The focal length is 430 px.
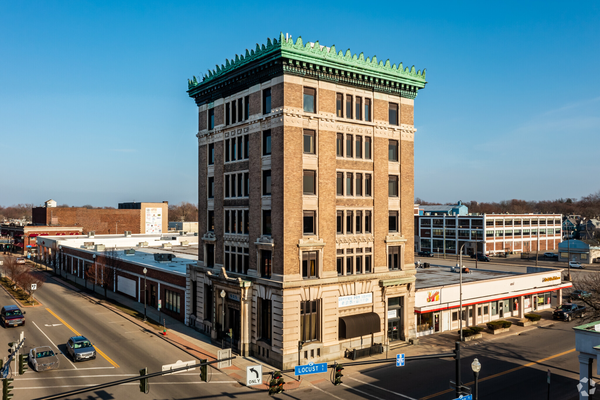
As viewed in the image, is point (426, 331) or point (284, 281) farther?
point (426, 331)

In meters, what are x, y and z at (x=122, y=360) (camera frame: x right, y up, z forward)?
(-14.48, -13.07, 34.94)

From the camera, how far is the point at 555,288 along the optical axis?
191 feet

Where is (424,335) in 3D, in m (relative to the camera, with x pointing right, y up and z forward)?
(12.86, -13.95, 44.16)

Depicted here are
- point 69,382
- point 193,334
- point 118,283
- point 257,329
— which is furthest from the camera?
point 118,283

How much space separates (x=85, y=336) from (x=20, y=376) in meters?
10.2

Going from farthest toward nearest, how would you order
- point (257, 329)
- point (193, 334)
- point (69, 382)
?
point (193, 334)
point (257, 329)
point (69, 382)

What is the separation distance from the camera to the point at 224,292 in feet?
120

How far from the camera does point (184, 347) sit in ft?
126

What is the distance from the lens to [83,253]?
76.0 m

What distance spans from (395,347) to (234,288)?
1553cm

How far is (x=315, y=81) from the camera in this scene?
35812mm

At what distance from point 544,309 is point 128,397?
53892mm

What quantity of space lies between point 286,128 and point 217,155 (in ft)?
36.3

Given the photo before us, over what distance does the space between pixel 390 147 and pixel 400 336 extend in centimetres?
1784

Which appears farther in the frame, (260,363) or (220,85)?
(220,85)

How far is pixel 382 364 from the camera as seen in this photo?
3550 cm

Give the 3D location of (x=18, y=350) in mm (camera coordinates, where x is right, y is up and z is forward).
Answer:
(-20181, -10810, 30703)

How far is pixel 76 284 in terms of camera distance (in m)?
72.6

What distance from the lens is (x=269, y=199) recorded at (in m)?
35.6

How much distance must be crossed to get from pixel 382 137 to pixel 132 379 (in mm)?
30156

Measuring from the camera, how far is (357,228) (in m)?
38.5

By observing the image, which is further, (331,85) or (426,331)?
(426,331)
